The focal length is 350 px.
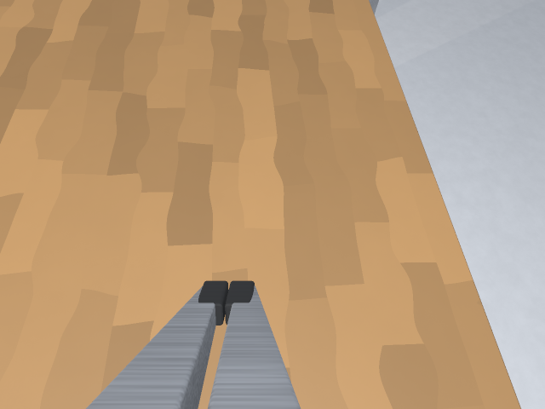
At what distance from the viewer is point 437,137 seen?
5.396ft

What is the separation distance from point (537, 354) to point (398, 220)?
1260 mm

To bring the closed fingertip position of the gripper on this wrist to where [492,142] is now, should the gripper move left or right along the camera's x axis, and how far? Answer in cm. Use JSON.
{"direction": "right", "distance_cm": 105.5}

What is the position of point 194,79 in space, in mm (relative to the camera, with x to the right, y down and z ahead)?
(-81, -129, 362)

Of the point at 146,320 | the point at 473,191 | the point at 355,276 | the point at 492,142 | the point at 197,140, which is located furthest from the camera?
the point at 492,142

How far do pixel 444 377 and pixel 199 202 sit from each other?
21.5cm

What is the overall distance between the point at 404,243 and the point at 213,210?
15.5cm

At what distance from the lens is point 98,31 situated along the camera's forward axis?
0.393 m

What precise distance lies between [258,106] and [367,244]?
0.564 ft

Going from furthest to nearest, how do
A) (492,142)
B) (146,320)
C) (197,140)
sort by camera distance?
(492,142)
(197,140)
(146,320)

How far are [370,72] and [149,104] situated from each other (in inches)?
9.33

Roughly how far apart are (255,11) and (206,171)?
251 mm

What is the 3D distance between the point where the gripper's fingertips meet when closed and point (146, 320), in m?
0.128

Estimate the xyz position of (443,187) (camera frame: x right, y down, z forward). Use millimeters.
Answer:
(728, -71, 1493)

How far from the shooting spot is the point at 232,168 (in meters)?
0.307

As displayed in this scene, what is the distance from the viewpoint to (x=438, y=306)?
0.834 ft

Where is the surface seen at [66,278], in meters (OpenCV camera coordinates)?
(-0.145, 0.052, 0.247)

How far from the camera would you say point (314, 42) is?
1.343 ft

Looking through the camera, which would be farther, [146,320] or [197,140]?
[197,140]

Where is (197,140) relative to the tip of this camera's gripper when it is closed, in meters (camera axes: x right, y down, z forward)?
(-0.051, -0.092, 0.184)

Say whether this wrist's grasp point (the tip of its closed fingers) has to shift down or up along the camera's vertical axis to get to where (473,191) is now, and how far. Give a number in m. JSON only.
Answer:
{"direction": "up", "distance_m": 0.090}

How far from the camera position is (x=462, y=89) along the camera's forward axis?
1.841 metres

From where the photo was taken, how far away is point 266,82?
36.8 centimetres

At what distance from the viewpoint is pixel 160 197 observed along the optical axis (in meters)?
0.286

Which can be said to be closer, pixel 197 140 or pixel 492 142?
pixel 197 140

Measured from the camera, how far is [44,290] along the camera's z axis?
24.2cm
